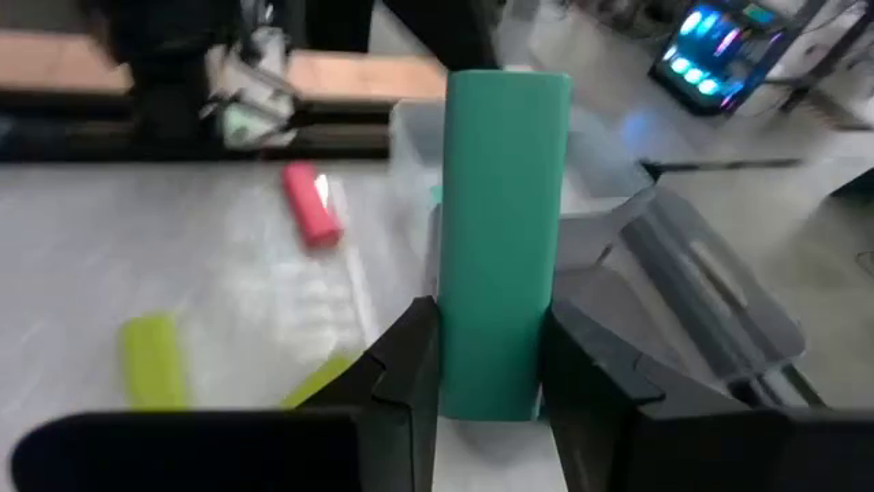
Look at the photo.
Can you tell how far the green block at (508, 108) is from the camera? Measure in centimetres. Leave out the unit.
9
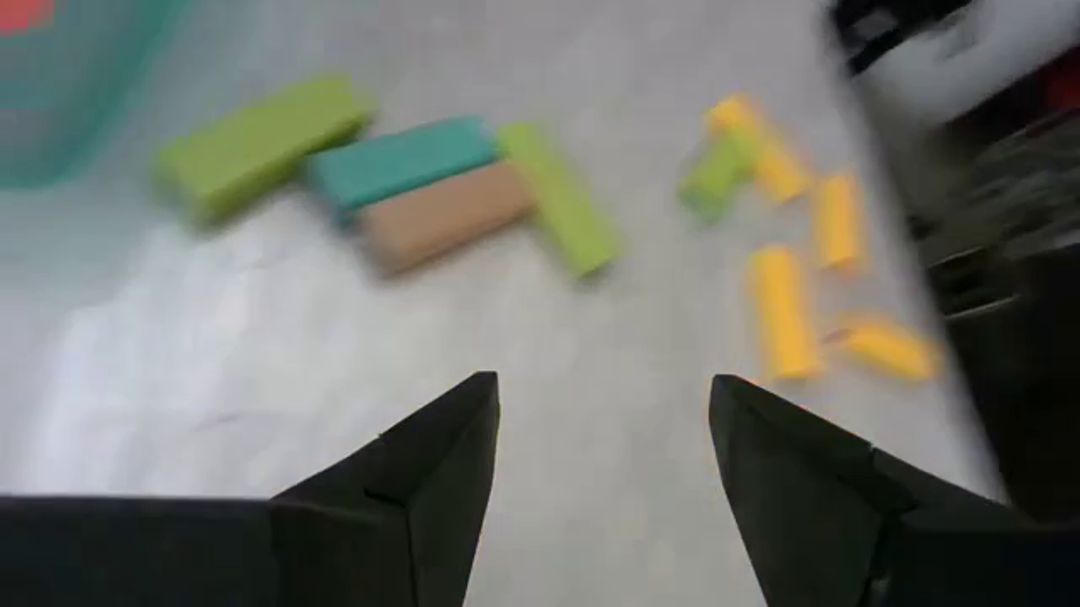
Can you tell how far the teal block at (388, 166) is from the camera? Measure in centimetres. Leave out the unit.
21
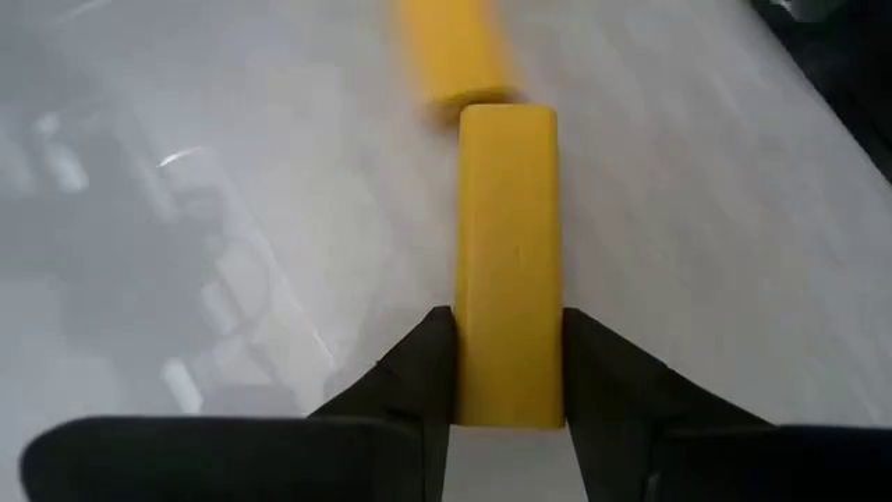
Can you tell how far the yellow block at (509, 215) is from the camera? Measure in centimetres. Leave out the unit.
10
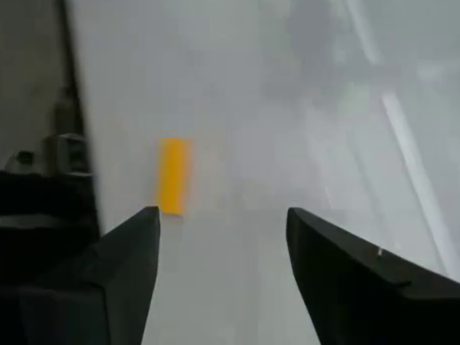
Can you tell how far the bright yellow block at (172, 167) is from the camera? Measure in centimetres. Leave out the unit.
34
